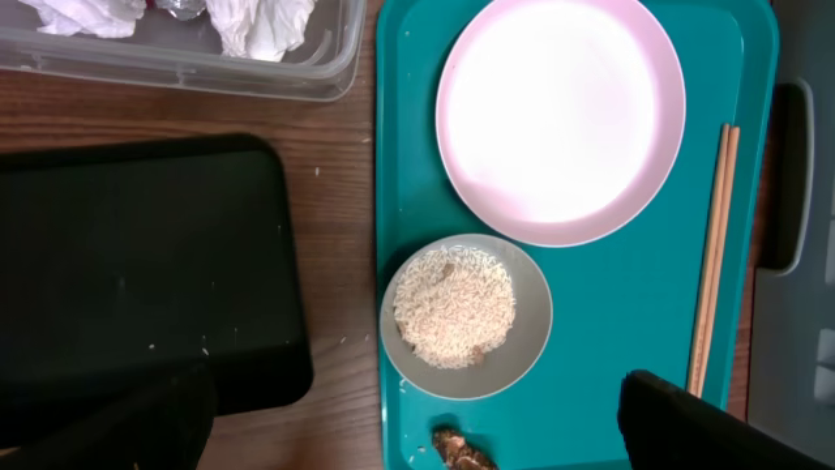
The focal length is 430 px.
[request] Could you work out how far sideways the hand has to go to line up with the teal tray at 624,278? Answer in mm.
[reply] right 171 mm
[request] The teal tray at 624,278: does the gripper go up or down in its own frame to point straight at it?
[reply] down
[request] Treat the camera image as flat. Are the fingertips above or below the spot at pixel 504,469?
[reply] above
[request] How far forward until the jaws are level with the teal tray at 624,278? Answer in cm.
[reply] 23.0 cm
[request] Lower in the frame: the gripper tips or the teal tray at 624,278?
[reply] the gripper tips
